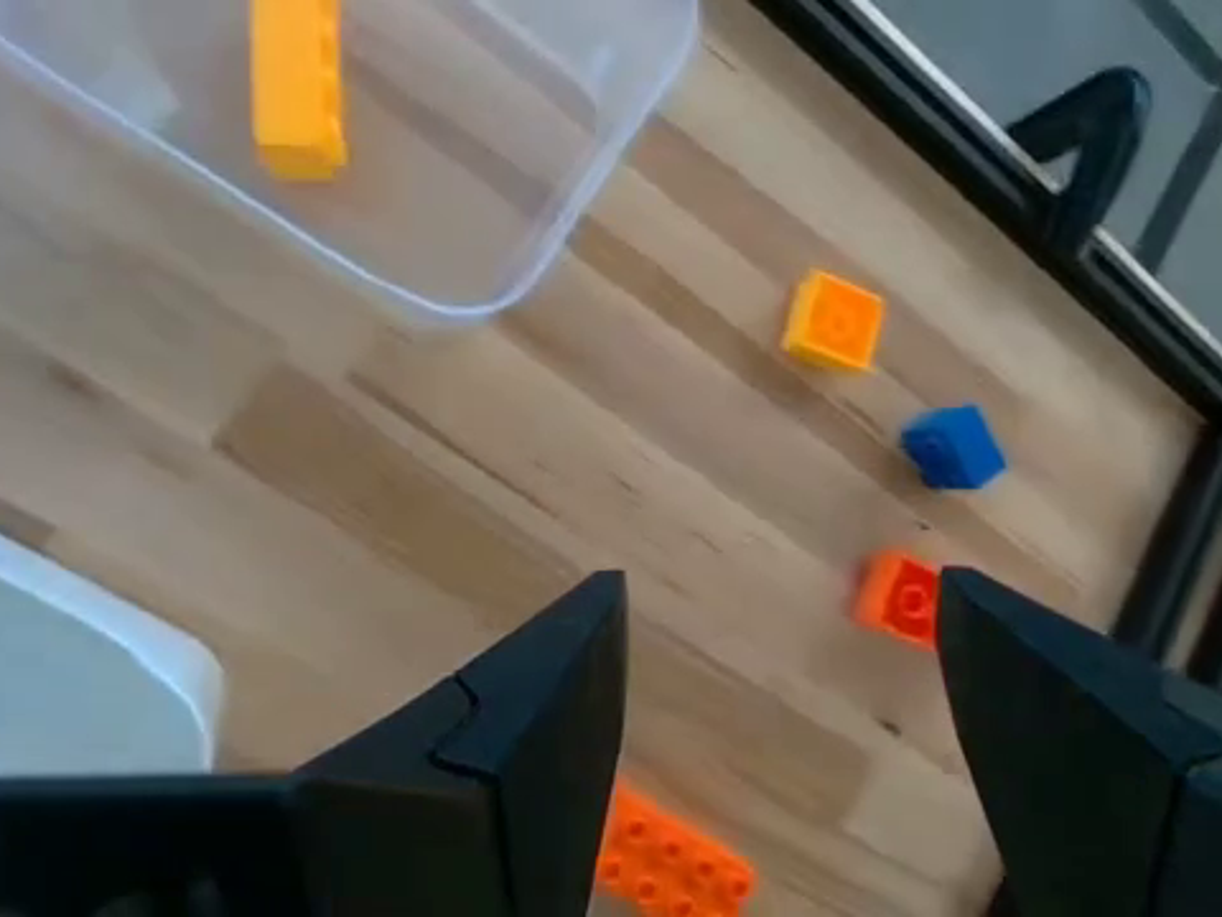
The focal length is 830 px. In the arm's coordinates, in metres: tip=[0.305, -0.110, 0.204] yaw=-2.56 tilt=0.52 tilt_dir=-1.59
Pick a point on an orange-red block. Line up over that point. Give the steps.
Orange-red block: pixel (897, 594)
Where the gripper would land: (559, 546)
Gap right in the picture: about 0.139 m
Gap up in the picture: about -0.022 m
Picture right, in the arm's axes = (cos(yaw), sin(yaw)) = (cos(-2.56), sin(-2.56)) = (-0.836, -0.549)
Picture up, in the arm's axes = (-sin(yaw), cos(yaw)) = (0.549, -0.836)
Move = gap right * picture right + gap up * picture up = 0.139 * (-0.836, -0.549) + (-0.022) * (0.549, -0.836) = (-0.128, -0.058) m
Target = tip + move = (0.305, -0.110) + (-0.128, -0.058) = (0.177, -0.168) m
Length of the move = sqrt((-0.128)^2 + (-0.058)^2) = 0.141 m
Lined up already (within 0.02 m)? 0.141 >= 0.02, so no
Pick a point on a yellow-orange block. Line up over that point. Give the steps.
Yellow-orange block: pixel (299, 128)
Where the gripper would land: (559, 546)
Gap right in the picture: about -0.090 m
Gap up in the picture: about 0.134 m
Picture right, in the arm's axes = (cos(yaw), sin(yaw)) = (cos(-2.56), sin(-2.56)) = (-0.836, -0.549)
Picture up, in the arm's axes = (-sin(yaw), cos(yaw)) = (0.549, -0.836)
Move = gap right * picture right + gap up * picture up = -0.090 * (-0.836, -0.549) + 0.134 * (0.549, -0.836) = (0.149, -0.063) m
Target = tip + move = (0.305, -0.110) + (0.149, -0.063) = (0.454, -0.173) m
Length of the move = sqrt(0.149^2 + (-0.063)^2) = 0.162 m
Lined up already (within 0.02 m)? 0.162 >= 0.02, so no
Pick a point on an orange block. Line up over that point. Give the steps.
Orange block: pixel (836, 314)
Where the gripper would land: (559, 546)
Gap right in the picture: about 0.110 m
Gap up in the picture: about 0.094 m
Picture right, in the arm's axes = (cos(yaw), sin(yaw)) = (cos(-2.56), sin(-2.56)) = (-0.836, -0.549)
Picture up, in the arm's axes = (-sin(yaw), cos(yaw)) = (0.549, -0.836)
Move = gap right * picture right + gap up * picture up = 0.110 * (-0.836, -0.549) + 0.094 * (0.549, -0.836) = (-0.040, -0.139) m
Target = tip + move = (0.305, -0.110) + (-0.040, -0.139) = (0.265, -0.249) m
Length of the move = sqrt((-0.040)^2 + (-0.139)^2) = 0.145 m
Lined up already (within 0.02 m)? 0.145 >= 0.02, so no
